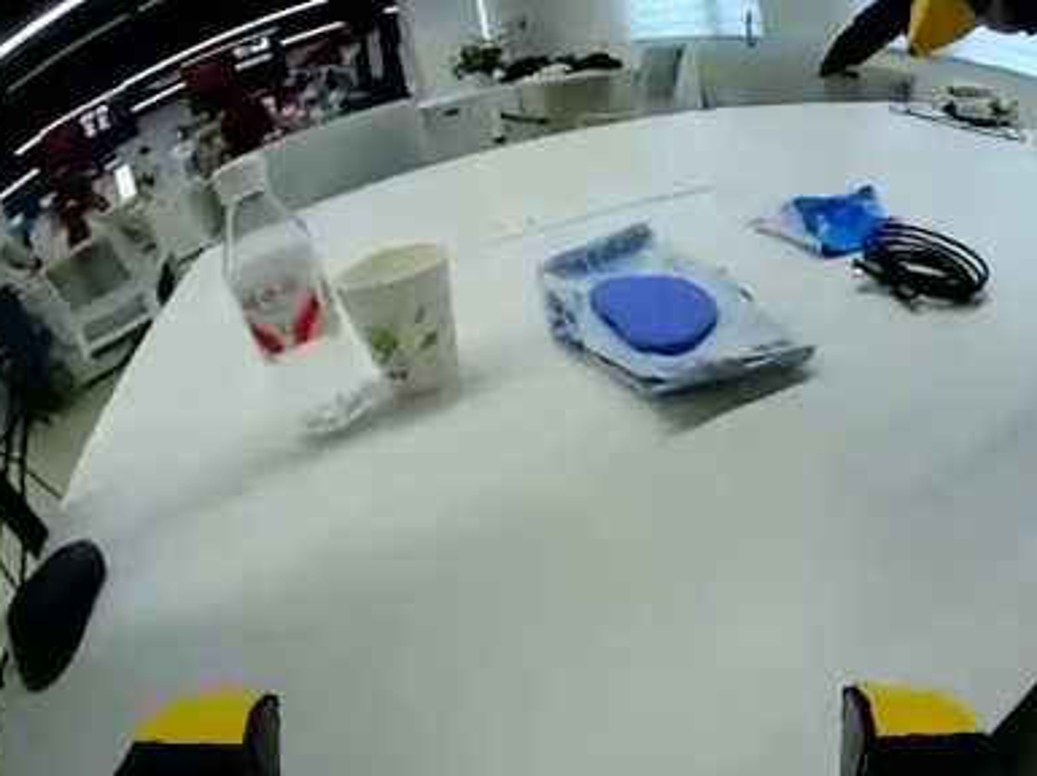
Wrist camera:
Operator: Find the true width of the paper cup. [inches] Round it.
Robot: 2 inches.
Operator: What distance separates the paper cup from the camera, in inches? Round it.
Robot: 12 inches.
